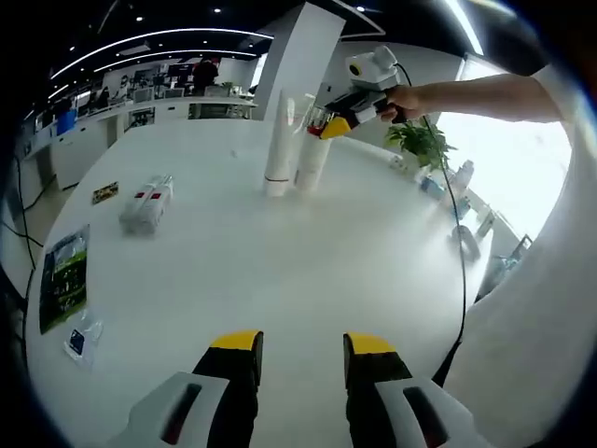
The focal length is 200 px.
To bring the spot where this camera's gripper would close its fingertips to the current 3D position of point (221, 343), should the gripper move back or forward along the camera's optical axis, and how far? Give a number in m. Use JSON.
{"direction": "back", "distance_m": 0.041}

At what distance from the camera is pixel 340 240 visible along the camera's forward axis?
0.984ft

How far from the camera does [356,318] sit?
205 millimetres

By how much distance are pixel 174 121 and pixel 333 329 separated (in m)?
1.029

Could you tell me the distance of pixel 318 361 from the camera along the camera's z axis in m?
0.159

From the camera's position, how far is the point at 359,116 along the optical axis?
242mm

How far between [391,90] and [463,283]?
40.9 cm

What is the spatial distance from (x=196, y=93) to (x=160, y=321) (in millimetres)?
4063

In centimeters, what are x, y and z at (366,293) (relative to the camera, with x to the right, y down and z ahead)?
(7.7, 6.2, 23.6)

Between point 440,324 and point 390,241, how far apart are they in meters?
0.178

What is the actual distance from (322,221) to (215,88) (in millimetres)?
3441

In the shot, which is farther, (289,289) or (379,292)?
(379,292)

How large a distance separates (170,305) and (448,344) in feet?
1.150

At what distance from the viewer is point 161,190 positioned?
0.226 metres

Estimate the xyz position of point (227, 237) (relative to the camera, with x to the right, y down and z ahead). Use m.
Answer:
(-0.099, -0.009, 0.238)

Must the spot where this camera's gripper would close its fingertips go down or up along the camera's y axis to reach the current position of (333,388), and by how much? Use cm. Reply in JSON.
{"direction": "down", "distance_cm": 7.9}

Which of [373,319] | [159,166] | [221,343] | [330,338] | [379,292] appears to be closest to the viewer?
[221,343]

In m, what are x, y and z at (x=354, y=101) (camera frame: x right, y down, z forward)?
(0.087, -0.249, 0.269)

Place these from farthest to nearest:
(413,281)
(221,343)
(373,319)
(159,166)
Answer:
(159,166), (413,281), (373,319), (221,343)

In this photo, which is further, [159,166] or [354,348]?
[159,166]

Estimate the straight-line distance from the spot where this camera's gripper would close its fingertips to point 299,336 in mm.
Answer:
62

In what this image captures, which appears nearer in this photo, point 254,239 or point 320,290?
point 320,290

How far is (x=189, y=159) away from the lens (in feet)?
1.231

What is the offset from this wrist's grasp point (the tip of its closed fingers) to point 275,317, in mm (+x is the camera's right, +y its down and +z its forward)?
(-26, 21, 57)

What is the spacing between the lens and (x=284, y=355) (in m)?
0.156

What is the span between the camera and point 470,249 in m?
0.438

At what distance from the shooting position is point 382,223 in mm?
386
